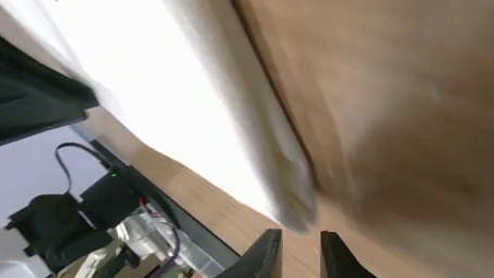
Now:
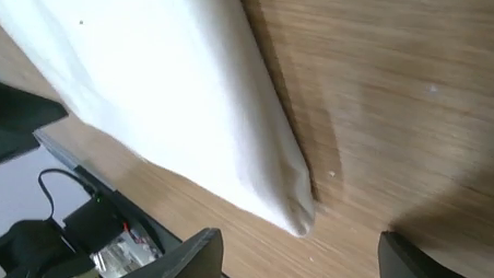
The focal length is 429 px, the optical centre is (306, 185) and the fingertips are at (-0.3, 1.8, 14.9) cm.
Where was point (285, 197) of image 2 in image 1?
[283, 192]
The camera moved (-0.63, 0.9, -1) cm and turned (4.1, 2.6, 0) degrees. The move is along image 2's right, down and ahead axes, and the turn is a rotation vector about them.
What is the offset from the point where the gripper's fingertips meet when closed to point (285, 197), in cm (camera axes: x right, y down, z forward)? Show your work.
Match in image 1: (283, 192)
Lens distortion: small
With the camera's turn undone = (283, 192) rotated by (-4.1, -2.6, 0) degrees = (263, 223)
Disparity in y = 223 - 197 = 26 px
Pixels from centre = 223 - 185 = 38 px
Depth = (focal length * move down - pixels from centre * move ahead) / disparity = (429 * 0.9 - 38 * (-1)) / 26 = (386.1 - (-38)) / 26 = 424.1 / 26 = 16.3 cm
Right of the camera = (x - centre x) * depth / focal length = (285 - 306) * 16.3 / 429 = -0.8 cm
Down from the camera = (y - centre y) * depth / focal length = (197 - 185) * 16.3 / 429 = 0.5 cm
Offset = (right, down, depth) - fingertips = (-0.8, 0.5, 16.3) - (-0.3, 1.8, 14.9) = (-0.5, -1.3, 1.4) cm
Would the fingertips close on that exact spot? no
